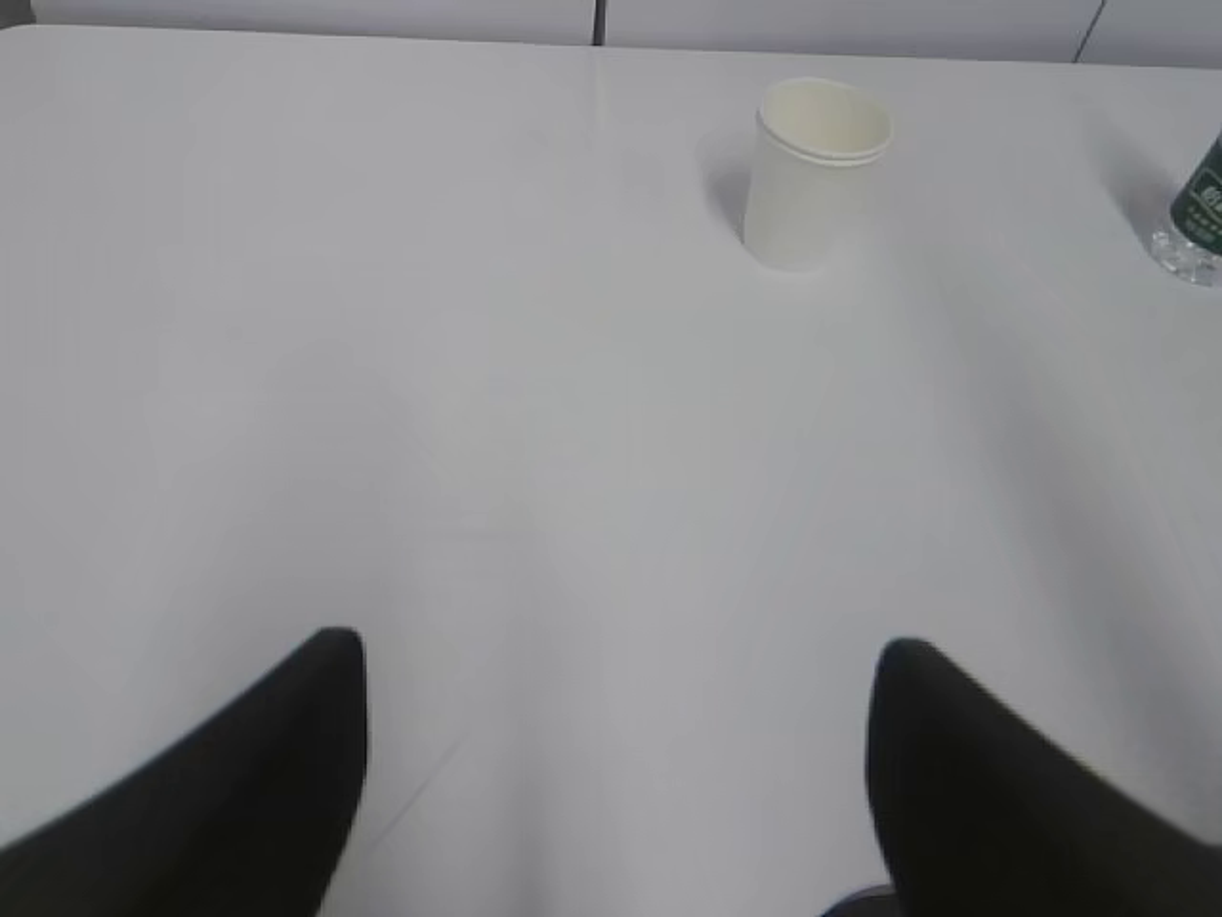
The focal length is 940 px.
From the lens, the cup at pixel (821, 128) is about 52.8 cm away.
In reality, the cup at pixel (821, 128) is 5.9 cm wide.
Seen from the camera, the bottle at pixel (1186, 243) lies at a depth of 55.4 cm.
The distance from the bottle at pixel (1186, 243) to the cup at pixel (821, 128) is 22.7 cm.
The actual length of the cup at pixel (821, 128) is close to 10.1 cm.
